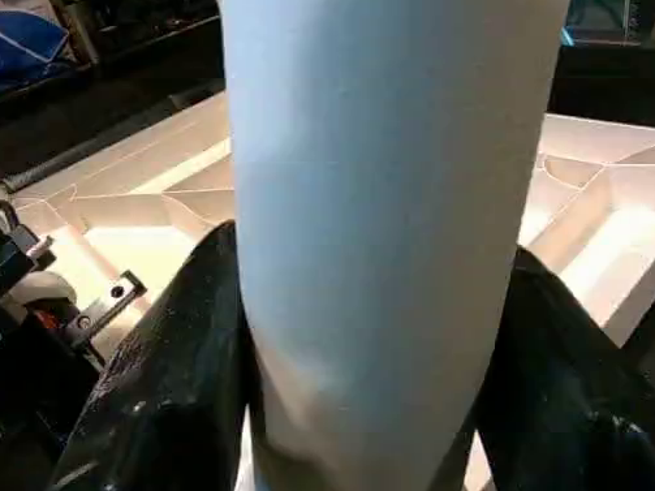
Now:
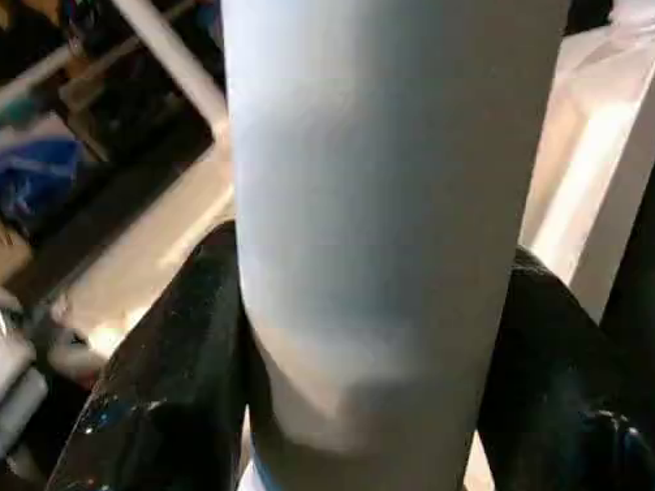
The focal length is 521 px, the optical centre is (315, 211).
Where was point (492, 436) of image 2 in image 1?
on the gripper
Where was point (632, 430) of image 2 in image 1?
on the gripper
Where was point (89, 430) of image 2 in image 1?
on the gripper
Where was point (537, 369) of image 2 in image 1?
on the gripper
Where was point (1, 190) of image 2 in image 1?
out of view
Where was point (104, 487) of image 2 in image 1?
on the gripper
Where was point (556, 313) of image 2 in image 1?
on the gripper
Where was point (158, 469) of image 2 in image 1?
on the gripper
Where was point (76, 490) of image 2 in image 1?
on the gripper
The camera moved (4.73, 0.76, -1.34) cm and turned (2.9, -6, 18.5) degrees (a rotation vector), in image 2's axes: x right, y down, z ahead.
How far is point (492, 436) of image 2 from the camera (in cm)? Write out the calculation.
In image 1: it moves with the camera, so can't triangulate
Depth ≈ 7.2 cm
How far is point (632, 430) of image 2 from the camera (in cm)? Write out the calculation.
In image 1: it moves with the camera, so can't triangulate
Depth ≈ 5.1 cm
